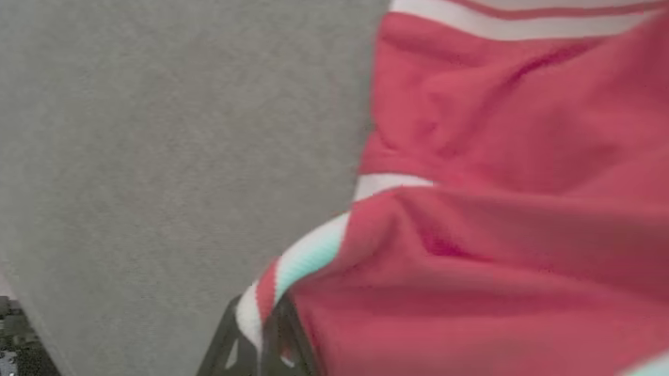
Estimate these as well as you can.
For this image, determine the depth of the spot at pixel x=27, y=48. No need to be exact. roughly 26 cm
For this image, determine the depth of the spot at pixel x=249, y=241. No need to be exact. roughly 19 cm
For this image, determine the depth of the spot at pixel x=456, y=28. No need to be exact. roughly 18 cm
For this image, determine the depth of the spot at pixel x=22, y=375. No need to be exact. roughly 39 cm
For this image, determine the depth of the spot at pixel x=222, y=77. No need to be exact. roughly 21 cm
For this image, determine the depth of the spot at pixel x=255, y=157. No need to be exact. roughly 20 cm
